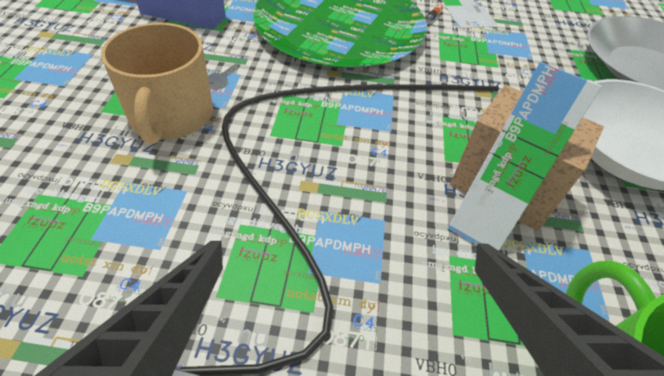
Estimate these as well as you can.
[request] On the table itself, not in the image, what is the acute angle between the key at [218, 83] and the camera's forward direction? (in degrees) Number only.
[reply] 27
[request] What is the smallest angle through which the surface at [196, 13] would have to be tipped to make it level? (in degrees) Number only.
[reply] 90
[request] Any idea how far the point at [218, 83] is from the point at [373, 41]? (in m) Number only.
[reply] 0.19
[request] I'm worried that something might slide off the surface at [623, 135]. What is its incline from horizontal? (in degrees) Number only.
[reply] 0
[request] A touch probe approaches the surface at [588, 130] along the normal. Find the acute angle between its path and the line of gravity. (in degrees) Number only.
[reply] 0
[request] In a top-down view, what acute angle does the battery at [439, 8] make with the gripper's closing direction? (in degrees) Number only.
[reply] 59
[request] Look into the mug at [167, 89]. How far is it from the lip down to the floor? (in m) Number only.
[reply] 0.06
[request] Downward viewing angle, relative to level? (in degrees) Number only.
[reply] 50
